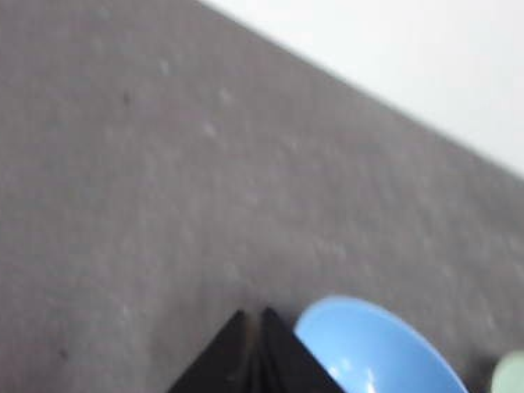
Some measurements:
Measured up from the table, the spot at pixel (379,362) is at 3 cm.
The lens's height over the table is 27 cm.
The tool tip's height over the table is 19 cm.
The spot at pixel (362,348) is 3 cm above the table.
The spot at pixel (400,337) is 5 cm above the table.
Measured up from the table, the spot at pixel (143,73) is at 0 cm.
